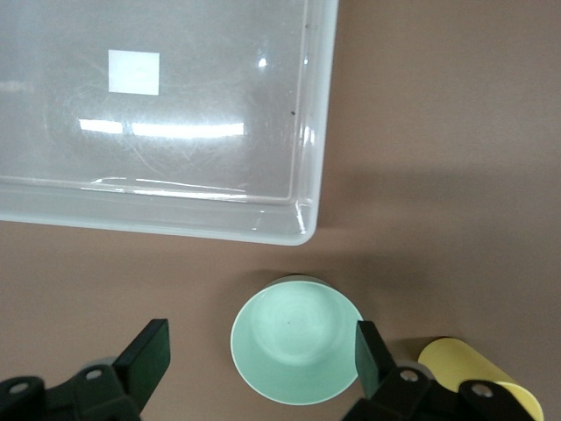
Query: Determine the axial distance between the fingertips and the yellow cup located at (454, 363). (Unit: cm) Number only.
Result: 12.2
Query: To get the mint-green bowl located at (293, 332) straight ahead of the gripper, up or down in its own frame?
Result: down
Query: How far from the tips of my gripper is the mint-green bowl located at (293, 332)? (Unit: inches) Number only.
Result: 7.2
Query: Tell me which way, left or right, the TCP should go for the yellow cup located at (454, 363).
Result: right
